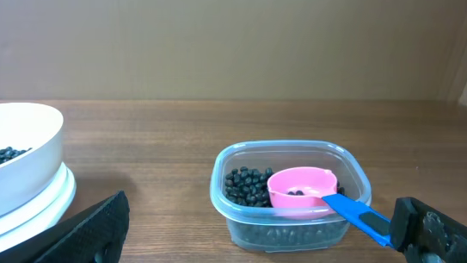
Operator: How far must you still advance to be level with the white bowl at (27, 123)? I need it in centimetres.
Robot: About 23.5 cm, forward only.
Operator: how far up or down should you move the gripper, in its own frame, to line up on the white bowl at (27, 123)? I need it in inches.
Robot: Shift 3.7 in down.
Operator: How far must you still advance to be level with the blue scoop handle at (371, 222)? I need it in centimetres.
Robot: About 8.5 cm, forward only.
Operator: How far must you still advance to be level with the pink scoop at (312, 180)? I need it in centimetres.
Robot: About 18.9 cm, forward only.
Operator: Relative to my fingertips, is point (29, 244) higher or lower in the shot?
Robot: In the shot, point (29, 244) appears lower than the fingertips.
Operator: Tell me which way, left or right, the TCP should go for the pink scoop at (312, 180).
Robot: Right, I think.
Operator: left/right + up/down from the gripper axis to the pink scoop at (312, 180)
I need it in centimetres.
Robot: It's 5.5 cm right and 14.1 cm down in the gripper's frame.
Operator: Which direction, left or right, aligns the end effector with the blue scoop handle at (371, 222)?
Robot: That's right.
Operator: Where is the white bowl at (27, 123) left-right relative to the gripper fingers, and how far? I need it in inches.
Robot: About 11.9 in left.
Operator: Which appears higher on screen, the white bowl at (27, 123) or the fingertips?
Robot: In the image, the white bowl at (27, 123) appears higher than the fingertips.
